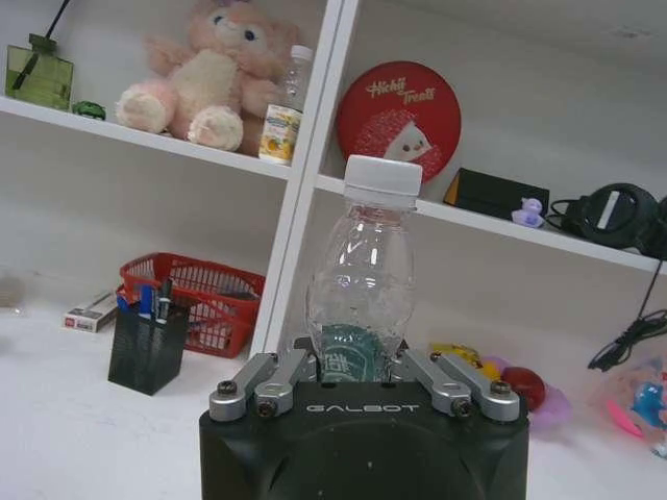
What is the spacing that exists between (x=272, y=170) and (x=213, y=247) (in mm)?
326

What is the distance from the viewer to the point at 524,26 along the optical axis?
0.691m

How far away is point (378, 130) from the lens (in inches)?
27.87

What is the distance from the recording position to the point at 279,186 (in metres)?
0.804

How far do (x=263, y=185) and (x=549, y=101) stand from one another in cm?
57.0

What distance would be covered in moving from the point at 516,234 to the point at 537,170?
29.2cm

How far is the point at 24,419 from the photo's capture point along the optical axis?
0.466 meters

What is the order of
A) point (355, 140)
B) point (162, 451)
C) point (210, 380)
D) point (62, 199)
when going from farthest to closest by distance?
1. point (62, 199)
2. point (355, 140)
3. point (210, 380)
4. point (162, 451)

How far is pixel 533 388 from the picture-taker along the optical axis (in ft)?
2.475

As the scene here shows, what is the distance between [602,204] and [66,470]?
2.571 feet

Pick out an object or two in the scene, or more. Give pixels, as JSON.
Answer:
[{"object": "clear plastic bottle", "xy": [364, 272]}]

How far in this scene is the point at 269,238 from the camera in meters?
0.827

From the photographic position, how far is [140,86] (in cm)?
58.8

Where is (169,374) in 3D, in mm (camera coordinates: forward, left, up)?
(593, 232, -178)

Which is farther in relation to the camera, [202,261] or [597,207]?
[202,261]

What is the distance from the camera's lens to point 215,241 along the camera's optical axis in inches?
32.70

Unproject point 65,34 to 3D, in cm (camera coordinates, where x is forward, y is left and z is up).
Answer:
(75.8, 49.3, 41.0)

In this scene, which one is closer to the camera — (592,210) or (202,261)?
(592,210)
